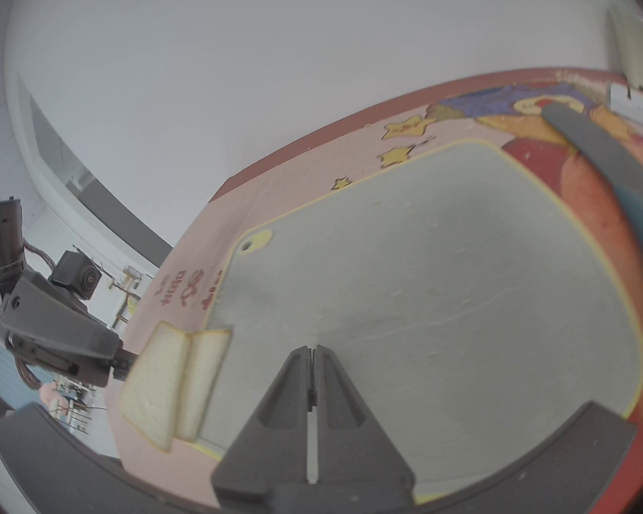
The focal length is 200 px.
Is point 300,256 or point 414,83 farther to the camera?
point 414,83

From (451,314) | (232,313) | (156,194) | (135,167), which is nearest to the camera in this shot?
(451,314)

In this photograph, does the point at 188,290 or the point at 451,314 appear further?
the point at 188,290

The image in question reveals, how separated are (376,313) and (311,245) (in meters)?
0.072

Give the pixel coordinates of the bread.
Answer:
[173, 385]

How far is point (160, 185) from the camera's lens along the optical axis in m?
0.606

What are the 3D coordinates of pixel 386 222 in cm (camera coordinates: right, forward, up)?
(4.1, 12.3, 2.2)

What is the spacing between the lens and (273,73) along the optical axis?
0.282 meters

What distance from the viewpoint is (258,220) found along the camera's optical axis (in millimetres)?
229

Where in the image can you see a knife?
(601, 151)

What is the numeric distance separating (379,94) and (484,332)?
1.259 feet

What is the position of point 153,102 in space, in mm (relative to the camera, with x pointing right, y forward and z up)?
(-439, 341, 401)

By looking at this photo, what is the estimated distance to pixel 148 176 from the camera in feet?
1.900

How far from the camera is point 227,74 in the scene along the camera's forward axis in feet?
0.942

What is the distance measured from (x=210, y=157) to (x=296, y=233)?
1.594 feet

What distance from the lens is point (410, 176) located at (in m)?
0.137

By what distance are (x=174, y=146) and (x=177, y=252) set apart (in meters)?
0.357

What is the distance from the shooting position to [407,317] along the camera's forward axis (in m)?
0.083

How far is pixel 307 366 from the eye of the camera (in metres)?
0.077
